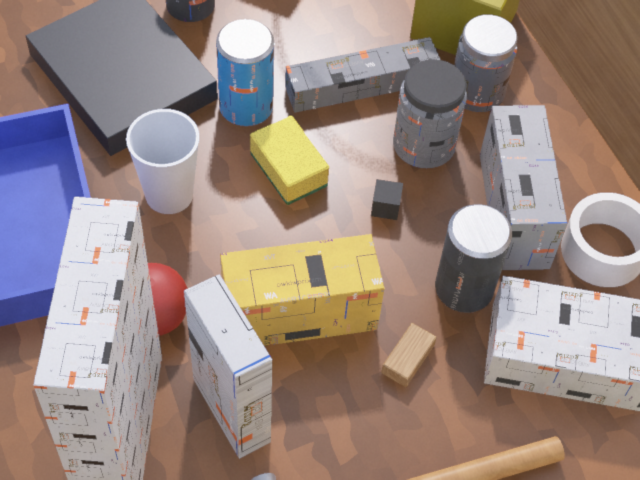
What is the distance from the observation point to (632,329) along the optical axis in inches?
49.14

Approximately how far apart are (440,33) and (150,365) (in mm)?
585

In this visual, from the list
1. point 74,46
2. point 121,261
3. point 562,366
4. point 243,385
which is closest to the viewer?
point 121,261

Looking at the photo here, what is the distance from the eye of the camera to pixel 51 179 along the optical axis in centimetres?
139.3

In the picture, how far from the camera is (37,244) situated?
4.414 ft

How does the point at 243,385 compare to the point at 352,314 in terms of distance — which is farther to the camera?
the point at 352,314

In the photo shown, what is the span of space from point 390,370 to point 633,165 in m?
0.64

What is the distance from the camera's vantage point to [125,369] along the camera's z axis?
1.04 m

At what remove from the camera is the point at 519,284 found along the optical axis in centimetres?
127.2

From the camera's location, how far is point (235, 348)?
1.08 m

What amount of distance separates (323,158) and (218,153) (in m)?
0.13

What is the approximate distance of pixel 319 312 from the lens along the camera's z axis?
1251 millimetres

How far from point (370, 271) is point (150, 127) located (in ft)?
0.98

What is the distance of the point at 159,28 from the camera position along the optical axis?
1481mm

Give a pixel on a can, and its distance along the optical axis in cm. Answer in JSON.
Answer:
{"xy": [245, 72], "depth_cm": 136.2}

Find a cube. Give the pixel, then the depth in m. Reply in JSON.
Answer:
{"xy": [386, 199], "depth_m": 1.363}

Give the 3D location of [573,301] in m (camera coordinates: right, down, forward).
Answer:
(0.266, 0.064, 1.263)

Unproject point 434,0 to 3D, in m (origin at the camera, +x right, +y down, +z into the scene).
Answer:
(0.139, -0.291, 1.463)

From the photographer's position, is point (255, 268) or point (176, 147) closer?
point (255, 268)
